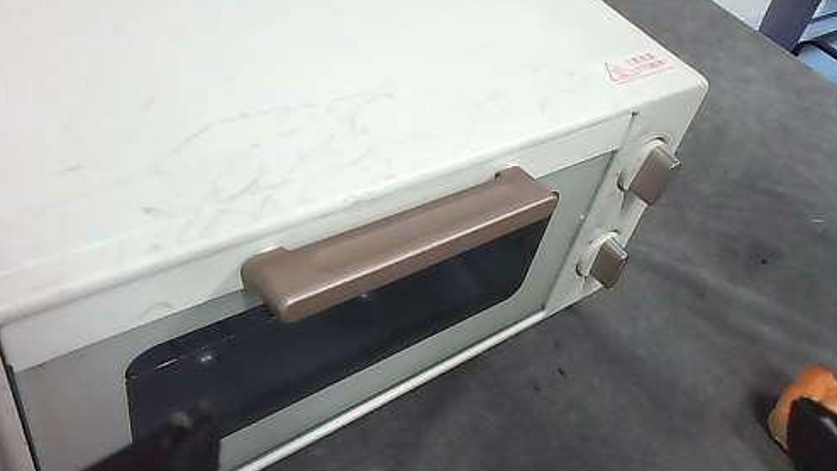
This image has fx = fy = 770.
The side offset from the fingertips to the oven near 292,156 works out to 83 mm to the left.
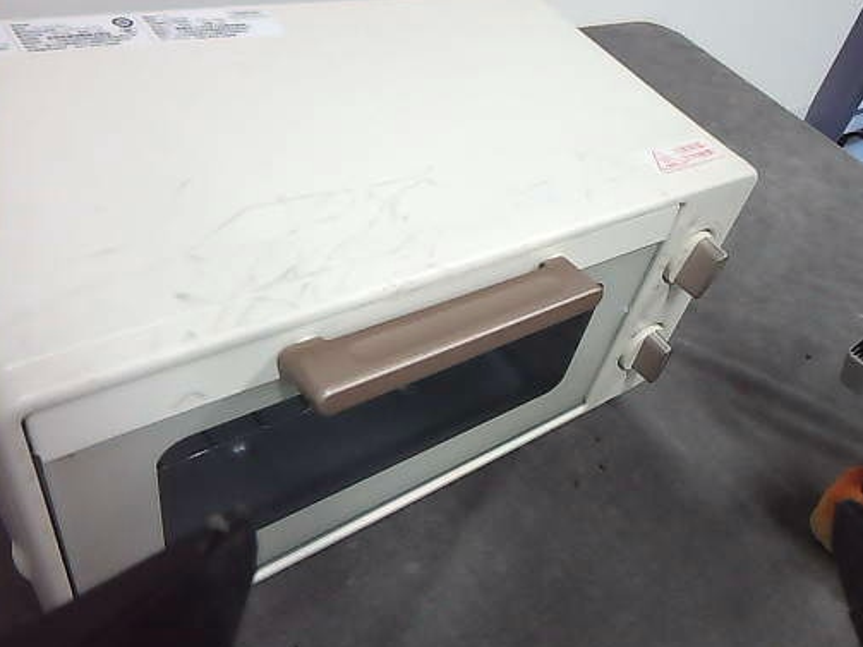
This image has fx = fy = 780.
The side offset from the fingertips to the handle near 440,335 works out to 41 mm to the left.
